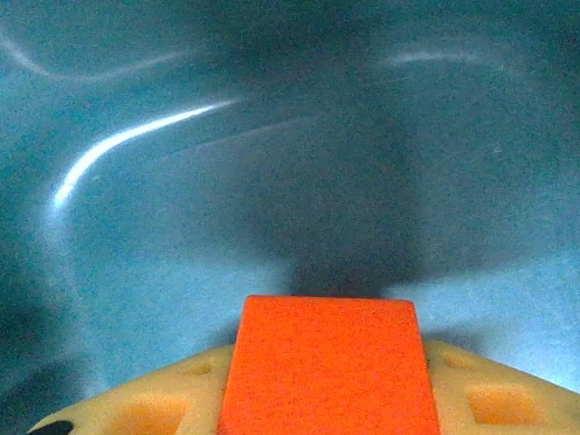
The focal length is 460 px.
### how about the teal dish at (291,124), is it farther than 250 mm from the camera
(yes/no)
No

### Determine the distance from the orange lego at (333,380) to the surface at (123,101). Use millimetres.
Looks like 73 mm.

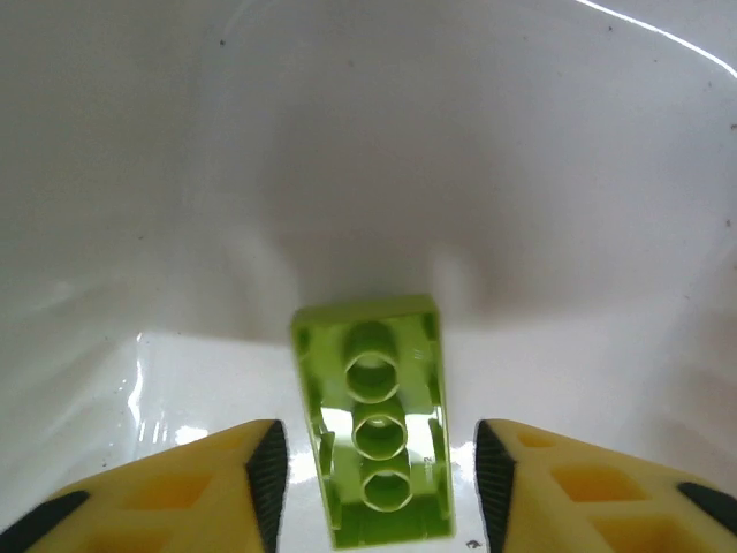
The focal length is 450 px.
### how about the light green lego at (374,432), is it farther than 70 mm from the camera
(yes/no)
Yes

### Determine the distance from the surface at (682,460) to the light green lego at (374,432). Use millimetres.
Looks like 77 mm.

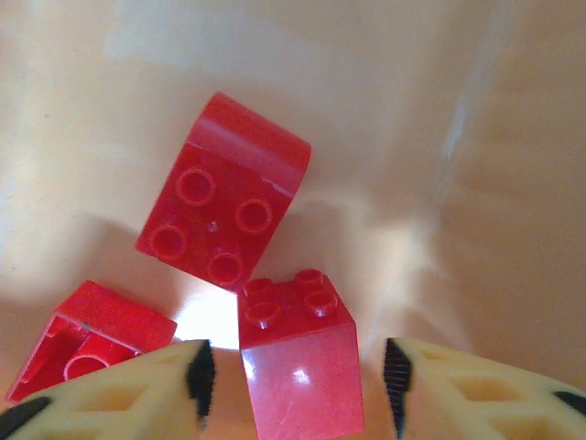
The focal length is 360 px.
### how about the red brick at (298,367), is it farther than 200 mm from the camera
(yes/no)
No

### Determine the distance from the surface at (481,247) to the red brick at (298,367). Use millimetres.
Looks like 62 mm.

